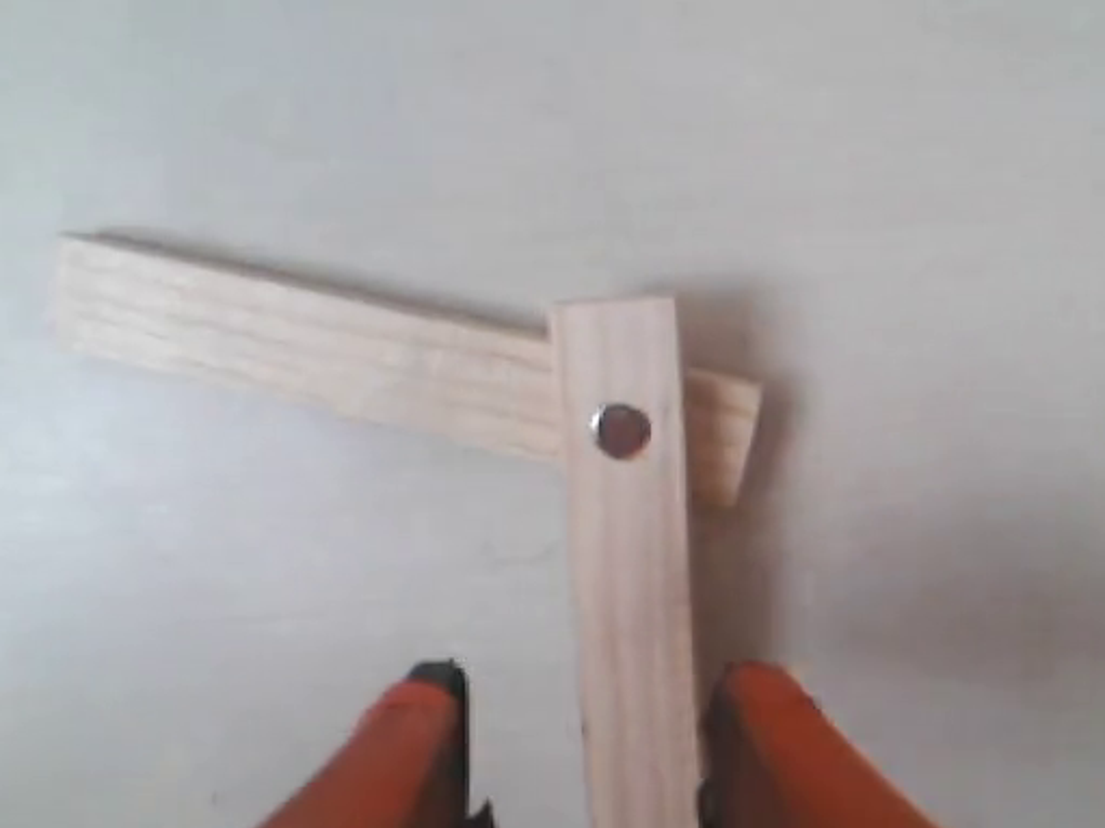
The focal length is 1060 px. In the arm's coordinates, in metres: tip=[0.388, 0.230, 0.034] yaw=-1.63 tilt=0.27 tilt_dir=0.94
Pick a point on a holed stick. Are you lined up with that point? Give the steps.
Holed stick: pixel (628, 634)
Going straight down, the gripper lands at: (639, 650)
Gap right in the picture ≈ -0.001 m
Gap up in the picture ≈ 0.002 m
Picture right, in the arm's axes = (cos(yaw), sin(yaw)) = (cos(-1.63), sin(-1.63)) = (-0.059, -0.998)
Picture up, in the arm's axes = (-sin(yaw), cos(yaw)) = (0.998, -0.059)
Move = gap right · picture right + gap up · picture up = -0.001 · (-0.059, -0.998) + 0.002 · (0.998, -0.059) = (0.002, 0.001) m
Target = tip + move = (0.388, 0.230) + (0.002, 0.001) = (0.390, 0.231) m
Length of the move = √(0.002² + 0.001²) = 0.002 m
Lined up (within 0.02 m)? 0.002 < 0.02, so yes
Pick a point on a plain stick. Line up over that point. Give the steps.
Plain stick: pixel (314, 346)
Going straight down, the gripper lands at: (639, 650)
Gap right in the picture ≈ -0.052 m
Gap up in the picture ≈ 0.038 m
Picture right, in the arm's axes = (cos(yaw), sin(yaw)) = (cos(-1.63), sin(-1.63)) = (-0.059, -0.998)
Picture up, in the arm's axes = (-sin(yaw), cos(yaw)) = (0.998, -0.059)
Move = gap right · picture right + gap up · picture up = -0.052 · (-0.059, -0.998) + 0.038 · (0.998, -0.059) = (0.041, 0.050) m
Target = tip + move = (0.388, 0.230) + (0.041, 0.050) = (0.429, 0.280) m
Length of the move = √(0.041² + 0.050²) = 0.065 m
Lined up before the move (within 0.02 m)? 0.065 ≥ 0.02, so no
